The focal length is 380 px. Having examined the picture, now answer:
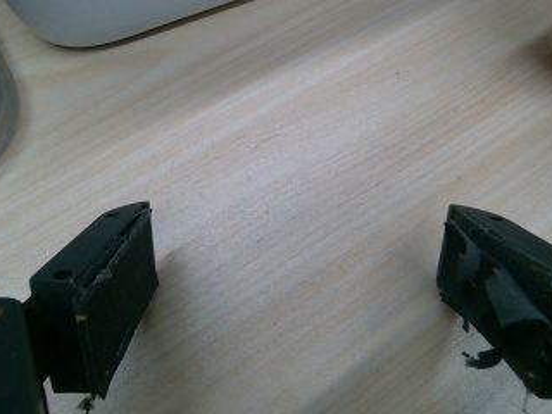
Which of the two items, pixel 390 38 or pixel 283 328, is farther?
pixel 390 38

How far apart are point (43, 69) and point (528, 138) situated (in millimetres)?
177

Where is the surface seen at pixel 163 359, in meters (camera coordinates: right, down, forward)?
(-0.028, 0.038, 0.093)

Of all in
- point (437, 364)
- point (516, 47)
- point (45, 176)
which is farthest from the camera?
point (516, 47)

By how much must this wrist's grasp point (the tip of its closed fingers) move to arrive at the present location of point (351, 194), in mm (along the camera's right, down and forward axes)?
(17, -12, 3)

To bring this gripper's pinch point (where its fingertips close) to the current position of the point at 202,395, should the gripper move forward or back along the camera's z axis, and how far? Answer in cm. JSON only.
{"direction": "back", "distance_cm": 2.5}

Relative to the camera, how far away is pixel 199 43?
147 millimetres

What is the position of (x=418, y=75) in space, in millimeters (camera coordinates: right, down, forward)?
(53, -49, 142)

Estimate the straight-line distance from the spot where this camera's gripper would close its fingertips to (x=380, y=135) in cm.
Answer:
4.5

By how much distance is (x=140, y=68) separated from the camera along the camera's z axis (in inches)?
5.54

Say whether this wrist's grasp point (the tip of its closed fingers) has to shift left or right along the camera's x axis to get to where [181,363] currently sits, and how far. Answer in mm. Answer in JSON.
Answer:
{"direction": "left", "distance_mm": 29}

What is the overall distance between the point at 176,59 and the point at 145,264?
0.302 feet

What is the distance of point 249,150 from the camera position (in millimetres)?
123

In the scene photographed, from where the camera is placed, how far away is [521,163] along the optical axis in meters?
0.124

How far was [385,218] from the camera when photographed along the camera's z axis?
0.370 feet

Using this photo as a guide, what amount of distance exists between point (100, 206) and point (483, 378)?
0.375 ft

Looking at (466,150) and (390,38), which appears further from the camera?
(390,38)

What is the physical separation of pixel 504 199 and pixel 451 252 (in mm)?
47

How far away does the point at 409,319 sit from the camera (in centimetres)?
9.9

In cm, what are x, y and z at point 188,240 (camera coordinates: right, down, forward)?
(-2.5, 1.0, 10.8)

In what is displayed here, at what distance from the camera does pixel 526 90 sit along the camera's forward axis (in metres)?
0.139

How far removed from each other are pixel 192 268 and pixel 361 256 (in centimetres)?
4.8

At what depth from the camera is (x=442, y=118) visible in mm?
132

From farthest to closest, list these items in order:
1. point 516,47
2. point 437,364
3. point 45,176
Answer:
1. point 516,47
2. point 45,176
3. point 437,364

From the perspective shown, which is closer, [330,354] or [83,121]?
[330,354]

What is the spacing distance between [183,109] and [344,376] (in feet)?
0.325

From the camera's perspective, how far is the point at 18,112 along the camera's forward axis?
0.130 m
